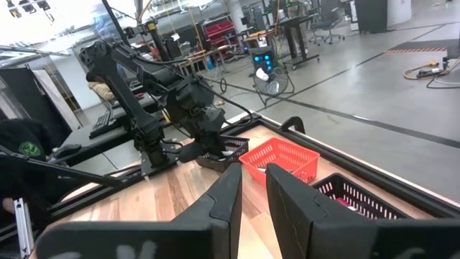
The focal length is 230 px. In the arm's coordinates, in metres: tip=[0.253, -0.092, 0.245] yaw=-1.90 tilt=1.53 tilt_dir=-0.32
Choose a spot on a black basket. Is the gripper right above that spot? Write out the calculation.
Black basket: pixel (336, 186)
Going straight down, the gripper lands: below the image
Gap right in the image ≈ 0.115 m
Gap up in the image ≈ 0.238 m
Image right, in the arm's axes = (cos(yaw), sin(yaw)) = (cos(-1.90), sin(-1.90)) = (-0.323, -0.946)
Image up, in the arm's axes = (-sin(yaw), cos(yaw)) = (0.946, -0.323)
Move = gap right × image right + gap up × image up = 0.115 × (-0.323, -0.946) + 0.238 × (0.946, -0.323) = (0.188, -0.186) m
New position = tip + move = (0.253, -0.092) + (0.188, -0.186) = (0.441, -0.278) m
Length of the move = √(0.188² + (-0.186)²) = 0.264 m
Lined up (within 0.02 m)? 0.264 ≥ 0.02, so no
